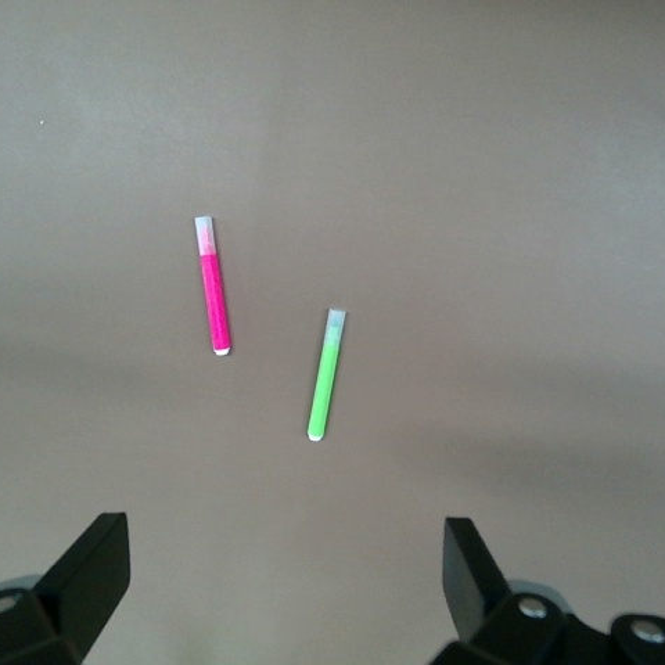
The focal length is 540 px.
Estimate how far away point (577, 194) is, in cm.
47.8
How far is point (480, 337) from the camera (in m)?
0.509
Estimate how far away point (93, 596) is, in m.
0.128
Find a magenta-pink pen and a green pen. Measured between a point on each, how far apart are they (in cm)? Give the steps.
Magenta-pink pen: at (211, 277), depth ≈ 50.7 cm
Green pen: at (334, 317), depth ≈ 51.1 cm
Offset in the image plane ≈ 12.3 cm
Depth offset = 51.1 − 50.7 = 0.4 cm
Distance = √(offset in the image plane² + depth offset²) = √(12.3² + 0.4²) = 12.3 cm
